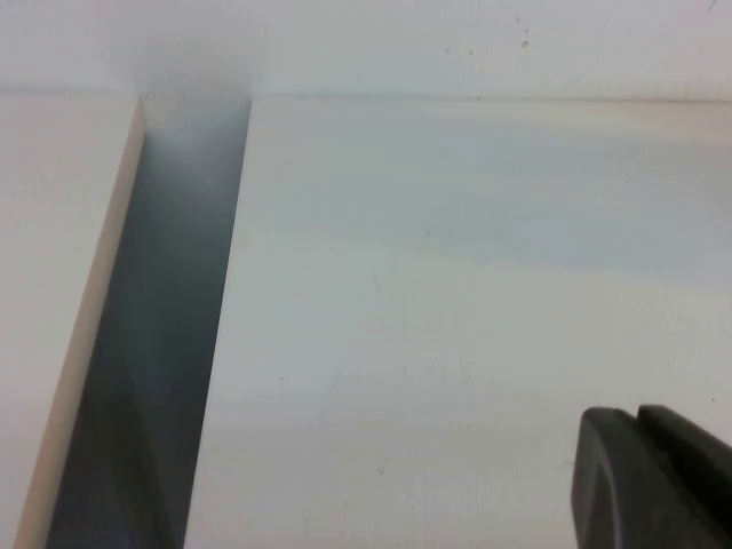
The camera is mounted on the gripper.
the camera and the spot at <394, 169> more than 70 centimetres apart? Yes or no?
No

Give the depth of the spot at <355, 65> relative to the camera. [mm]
553 millimetres

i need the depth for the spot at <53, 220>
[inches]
17.5 inches

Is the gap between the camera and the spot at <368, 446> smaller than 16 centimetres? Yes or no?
No

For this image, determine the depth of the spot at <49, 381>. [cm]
34.0 centimetres

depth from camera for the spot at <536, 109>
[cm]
56.2 centimetres

